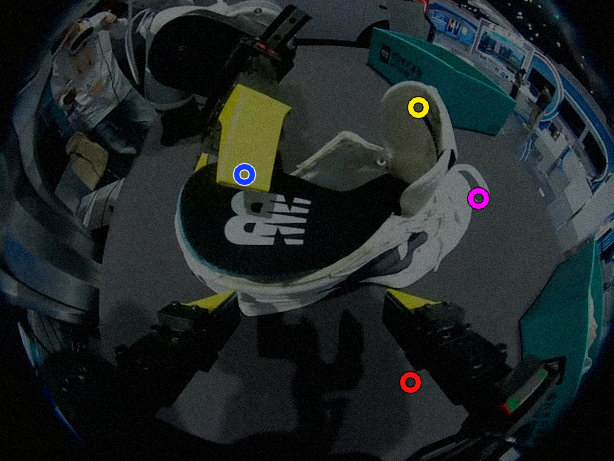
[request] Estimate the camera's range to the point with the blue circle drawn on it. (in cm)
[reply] 7.5 centimetres
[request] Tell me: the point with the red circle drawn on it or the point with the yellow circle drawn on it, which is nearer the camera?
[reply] the point with the yellow circle drawn on it
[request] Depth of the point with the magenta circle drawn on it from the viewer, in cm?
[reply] 25.1 centimetres
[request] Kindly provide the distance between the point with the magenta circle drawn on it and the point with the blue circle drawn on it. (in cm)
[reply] 35.0 centimetres
